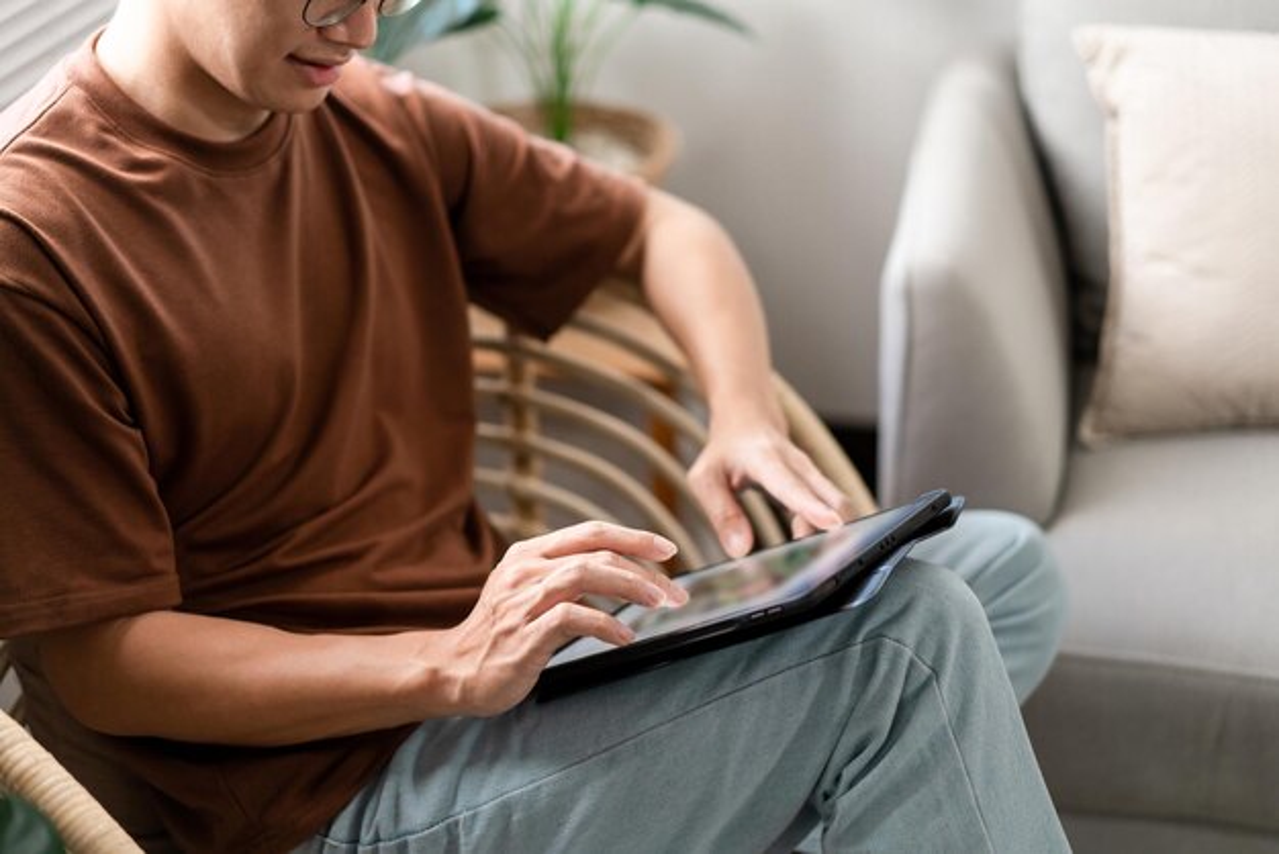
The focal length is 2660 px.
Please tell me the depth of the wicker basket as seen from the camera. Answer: 2.71 m
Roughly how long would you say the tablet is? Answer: 0.29 m
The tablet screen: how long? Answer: 0.25 m
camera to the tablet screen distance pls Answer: 1.74 m
